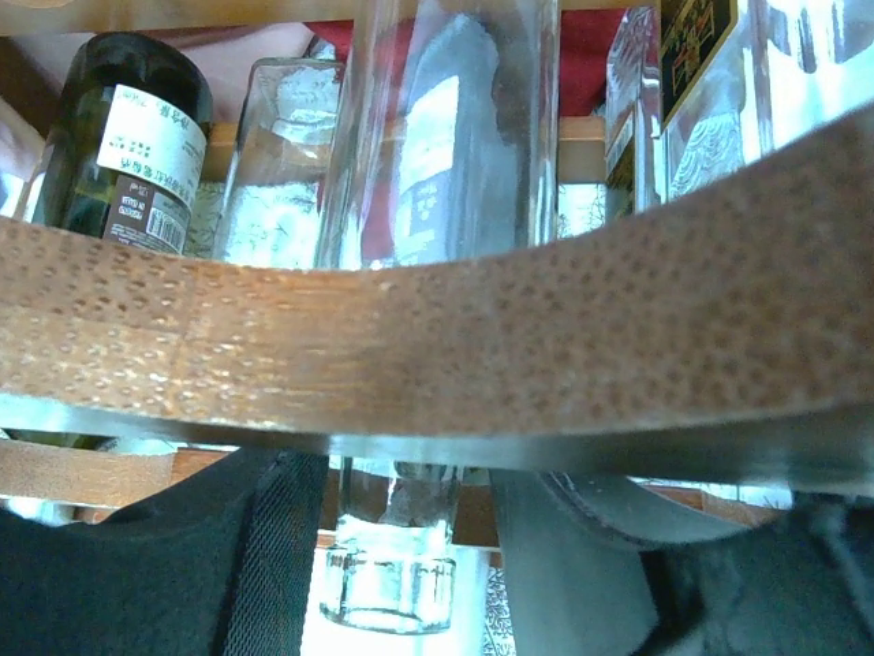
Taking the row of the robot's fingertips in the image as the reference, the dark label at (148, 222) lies above it.
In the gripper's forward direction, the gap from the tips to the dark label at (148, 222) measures 5.3 inches.
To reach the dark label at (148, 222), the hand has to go left.
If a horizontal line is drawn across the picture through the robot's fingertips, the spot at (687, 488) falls below it.
